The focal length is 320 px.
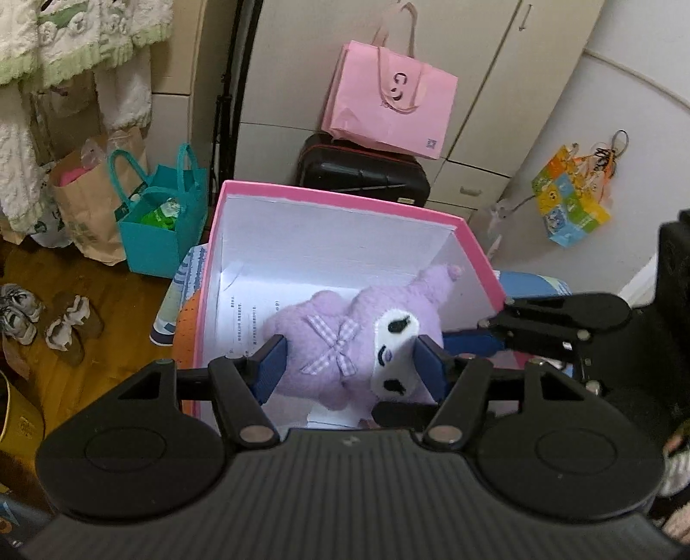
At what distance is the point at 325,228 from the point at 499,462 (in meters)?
0.228

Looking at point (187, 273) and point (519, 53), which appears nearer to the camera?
point (187, 273)

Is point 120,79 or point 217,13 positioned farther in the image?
point 217,13

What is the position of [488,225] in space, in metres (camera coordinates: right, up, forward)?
(0.565, 0.168, 1.211)

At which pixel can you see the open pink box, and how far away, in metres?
(345, 203), 0.246 metres

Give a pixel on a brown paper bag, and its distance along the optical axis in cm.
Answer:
[90,203], 63.6 cm

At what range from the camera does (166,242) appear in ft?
2.314

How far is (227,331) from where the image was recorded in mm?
250

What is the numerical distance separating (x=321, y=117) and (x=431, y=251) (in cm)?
72.0

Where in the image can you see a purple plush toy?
(345, 345)

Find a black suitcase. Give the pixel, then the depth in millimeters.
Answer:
[362, 172], 797 millimeters

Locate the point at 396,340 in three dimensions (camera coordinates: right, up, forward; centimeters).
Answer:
(2.3, -3.7, 15.5)

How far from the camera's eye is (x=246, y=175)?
3.178ft

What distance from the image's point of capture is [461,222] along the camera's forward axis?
0.275m

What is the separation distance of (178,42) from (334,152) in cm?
60.7

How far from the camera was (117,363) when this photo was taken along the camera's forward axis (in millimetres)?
752

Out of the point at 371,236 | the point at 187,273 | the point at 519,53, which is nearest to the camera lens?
the point at 371,236

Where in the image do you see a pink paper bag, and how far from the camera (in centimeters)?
(388, 104), 75.1 centimeters

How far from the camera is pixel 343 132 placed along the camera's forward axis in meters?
0.765

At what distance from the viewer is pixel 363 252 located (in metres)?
0.289

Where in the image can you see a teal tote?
(164,224)

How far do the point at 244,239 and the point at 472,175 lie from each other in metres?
1.091

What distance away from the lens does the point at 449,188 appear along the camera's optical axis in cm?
117.0
